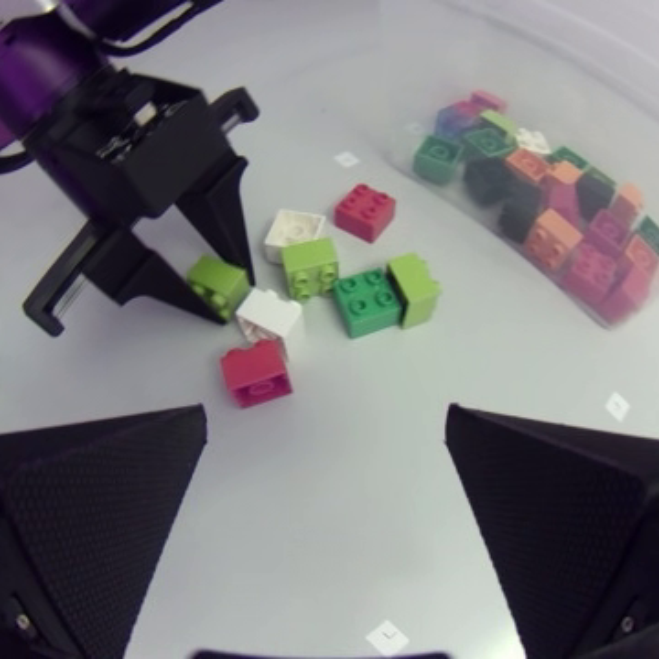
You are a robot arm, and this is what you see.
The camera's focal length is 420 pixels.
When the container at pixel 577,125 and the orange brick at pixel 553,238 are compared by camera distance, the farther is the orange brick.
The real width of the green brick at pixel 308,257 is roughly 1.2 in.
